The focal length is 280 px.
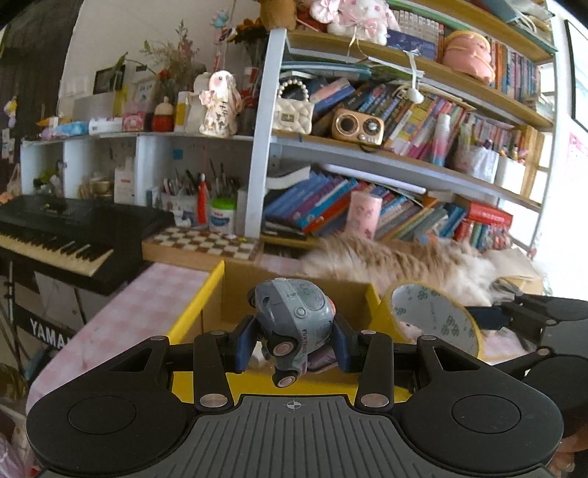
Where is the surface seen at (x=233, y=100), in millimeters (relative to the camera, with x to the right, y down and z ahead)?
(-164, -406, 637)

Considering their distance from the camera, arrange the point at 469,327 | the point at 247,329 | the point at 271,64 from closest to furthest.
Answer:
the point at 247,329, the point at 469,327, the point at 271,64

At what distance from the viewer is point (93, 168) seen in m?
0.905

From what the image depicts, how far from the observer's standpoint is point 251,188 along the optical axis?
2.247ft

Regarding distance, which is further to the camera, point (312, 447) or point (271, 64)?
point (271, 64)

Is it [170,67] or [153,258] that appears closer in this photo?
[153,258]

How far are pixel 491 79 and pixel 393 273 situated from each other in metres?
0.641

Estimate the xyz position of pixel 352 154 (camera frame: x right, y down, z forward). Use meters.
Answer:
(0.170, -0.293, 0.767)

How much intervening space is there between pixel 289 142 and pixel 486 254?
69.7 cm

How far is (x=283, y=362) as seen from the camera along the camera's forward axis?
12.3 centimetres

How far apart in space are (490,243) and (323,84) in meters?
0.703

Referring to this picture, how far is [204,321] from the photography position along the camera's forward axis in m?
0.345

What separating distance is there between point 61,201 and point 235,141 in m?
0.712

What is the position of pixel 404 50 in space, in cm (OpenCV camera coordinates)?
(29.4, -54.8, 54.8)

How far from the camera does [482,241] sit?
0.753 m

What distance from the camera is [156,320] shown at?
416mm

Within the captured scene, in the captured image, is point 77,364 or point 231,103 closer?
point 77,364

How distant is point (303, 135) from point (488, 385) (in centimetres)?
67.7

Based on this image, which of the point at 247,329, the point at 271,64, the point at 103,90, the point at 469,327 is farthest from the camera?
the point at 103,90

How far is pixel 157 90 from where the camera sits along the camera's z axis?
2.495 feet

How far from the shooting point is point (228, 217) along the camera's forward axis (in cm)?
79.3

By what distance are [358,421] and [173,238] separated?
0.662 m

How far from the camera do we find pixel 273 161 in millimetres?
915
